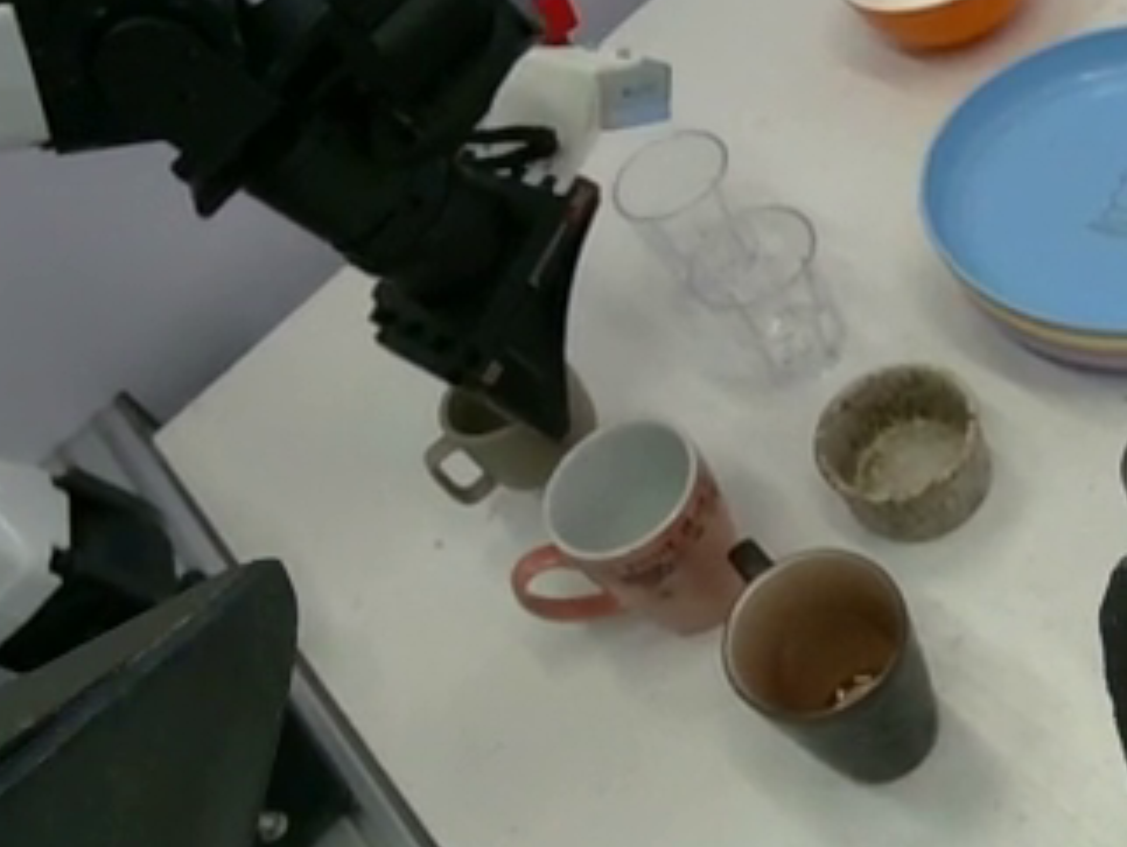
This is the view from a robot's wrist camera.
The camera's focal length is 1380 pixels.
If a plate must go to the right of both the dark mug seen at <817, 645> and the pink mug seen at <638, 505> in the image, which one must it go beside, the pink mug seen at <638, 505> or the dark mug seen at <817, 645>? Return JSON.
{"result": "the dark mug"}
For a person facing the camera, which one is on their left, the pink mug seen at <638, 505> or the dark mug seen at <817, 645>? Return JSON.
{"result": "the dark mug"}
